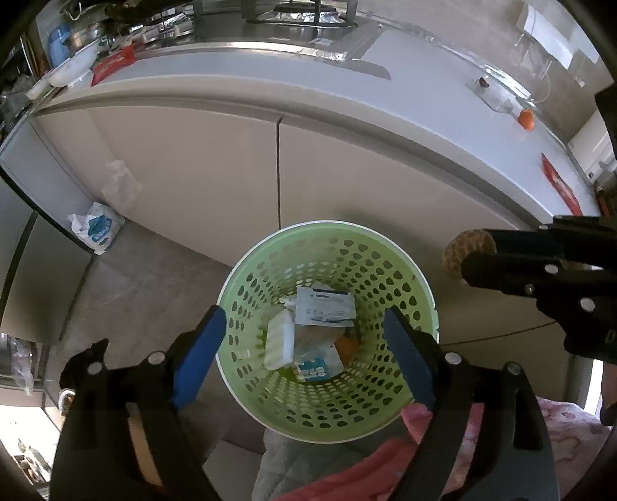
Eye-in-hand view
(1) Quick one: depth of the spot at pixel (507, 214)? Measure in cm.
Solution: 20.4 cm
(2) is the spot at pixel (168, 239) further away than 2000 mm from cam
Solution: No
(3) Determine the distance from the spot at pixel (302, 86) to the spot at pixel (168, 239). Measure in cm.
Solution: 107.1 cm
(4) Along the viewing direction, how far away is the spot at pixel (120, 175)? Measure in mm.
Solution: 531 mm
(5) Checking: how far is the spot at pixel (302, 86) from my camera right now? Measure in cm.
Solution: 17.6 cm
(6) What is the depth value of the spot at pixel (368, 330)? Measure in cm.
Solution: 44.2 cm
